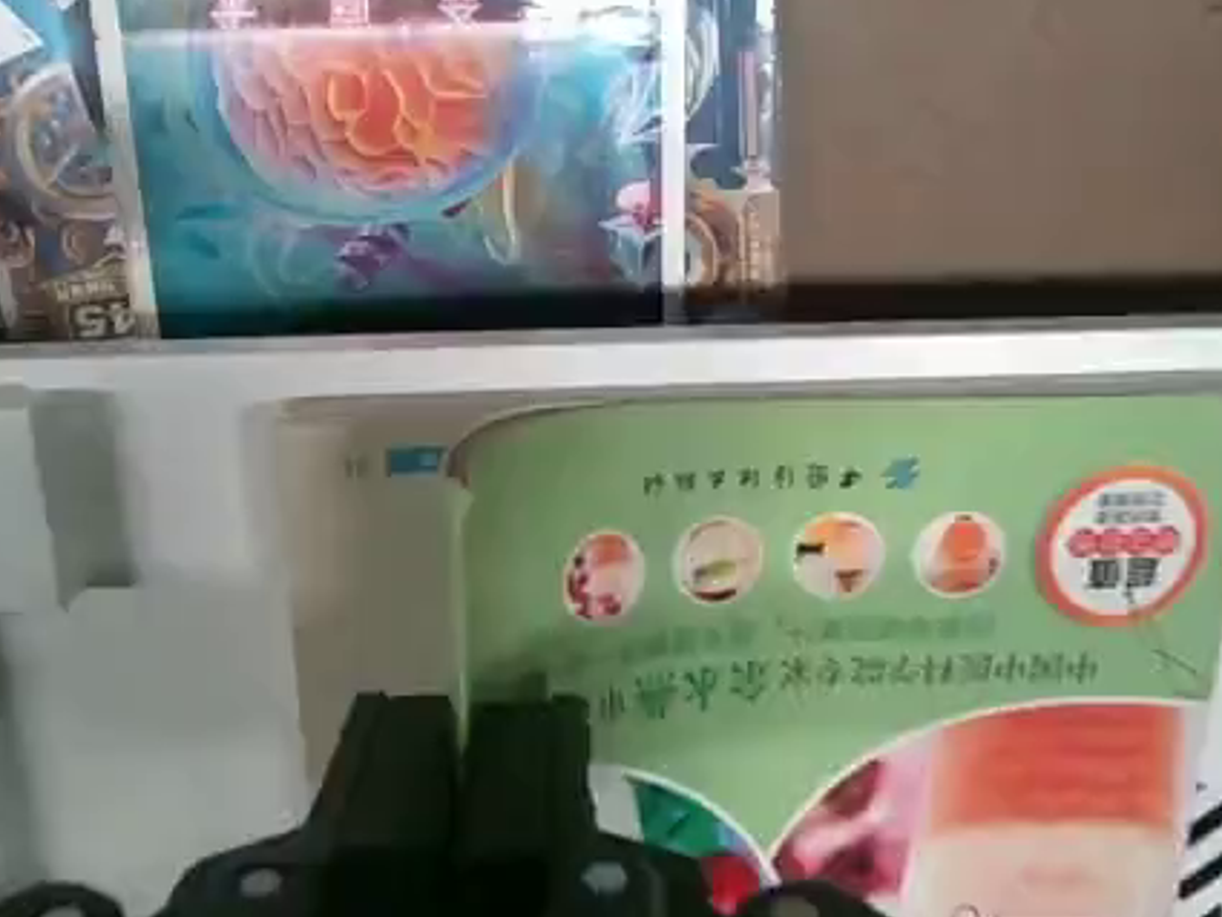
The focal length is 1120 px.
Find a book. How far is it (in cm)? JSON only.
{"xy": [884, 639], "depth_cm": 20.4}
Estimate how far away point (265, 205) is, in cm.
26.8
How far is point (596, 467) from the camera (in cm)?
19.1
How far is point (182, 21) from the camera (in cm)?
25.0
